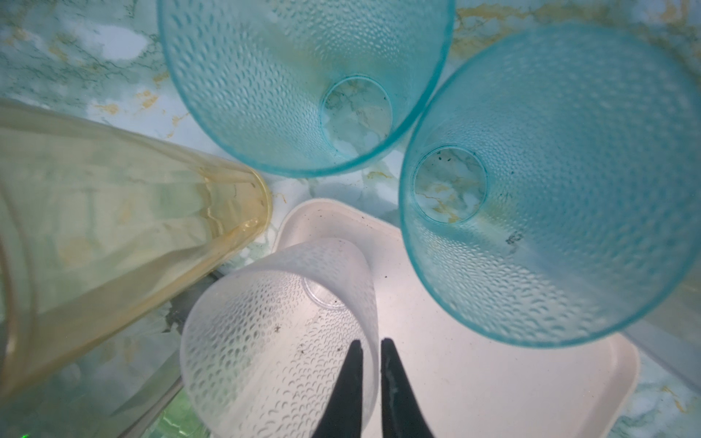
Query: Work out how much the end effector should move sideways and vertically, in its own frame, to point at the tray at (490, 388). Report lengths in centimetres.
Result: Aligning the claw with the tray at (490, 388) in the end effector's frame takes 9.4 centimetres to the right and 11.2 centimetres down.
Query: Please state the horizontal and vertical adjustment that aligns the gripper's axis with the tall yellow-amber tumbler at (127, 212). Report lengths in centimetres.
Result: Move the gripper 7.2 centimetres to the left and 5.4 centimetres up.
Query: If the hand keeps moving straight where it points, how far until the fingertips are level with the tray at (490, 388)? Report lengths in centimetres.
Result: 4.9 centimetres forward.
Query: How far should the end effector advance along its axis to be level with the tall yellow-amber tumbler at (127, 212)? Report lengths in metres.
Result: Approx. 0.005 metres.
